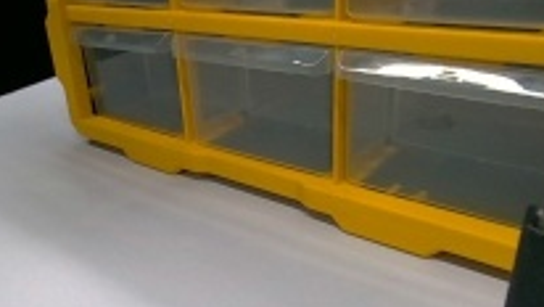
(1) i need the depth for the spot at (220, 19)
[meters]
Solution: 0.353
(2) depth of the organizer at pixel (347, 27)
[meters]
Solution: 0.307
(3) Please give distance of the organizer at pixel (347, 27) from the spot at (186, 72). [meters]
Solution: 0.128
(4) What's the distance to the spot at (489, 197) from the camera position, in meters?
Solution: 0.306
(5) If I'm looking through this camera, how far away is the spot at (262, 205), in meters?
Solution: 0.379
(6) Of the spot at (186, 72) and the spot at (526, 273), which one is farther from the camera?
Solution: spot at (186, 72)
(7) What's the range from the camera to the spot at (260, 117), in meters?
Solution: 0.376
